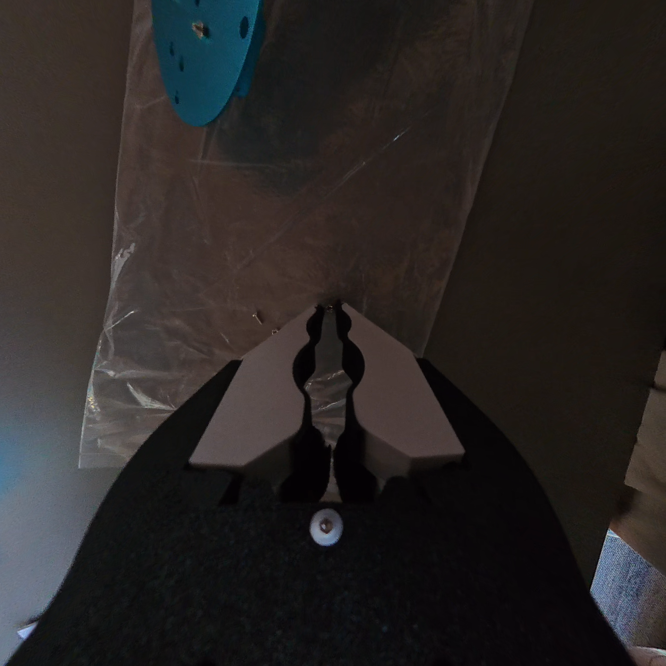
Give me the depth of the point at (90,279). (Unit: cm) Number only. 15.5
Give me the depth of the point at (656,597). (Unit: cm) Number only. 118.8
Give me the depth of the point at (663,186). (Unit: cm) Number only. 13.9
